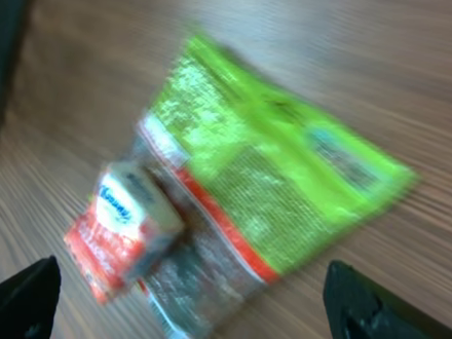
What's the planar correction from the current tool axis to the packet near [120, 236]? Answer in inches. left: 1.6 inches, then down: 1.9 inches
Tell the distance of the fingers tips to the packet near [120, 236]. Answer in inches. ~3.9 inches
